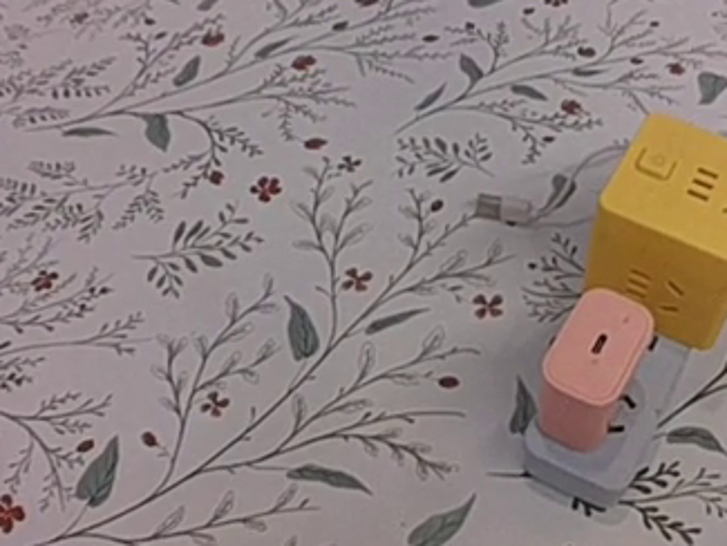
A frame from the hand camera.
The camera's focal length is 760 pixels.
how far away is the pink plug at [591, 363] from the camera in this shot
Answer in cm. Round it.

25 cm

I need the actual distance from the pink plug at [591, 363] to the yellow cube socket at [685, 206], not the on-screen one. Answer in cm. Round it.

7 cm

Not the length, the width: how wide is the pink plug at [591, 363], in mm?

29 mm

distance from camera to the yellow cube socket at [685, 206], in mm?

265 mm

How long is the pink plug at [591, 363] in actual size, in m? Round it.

0.06 m

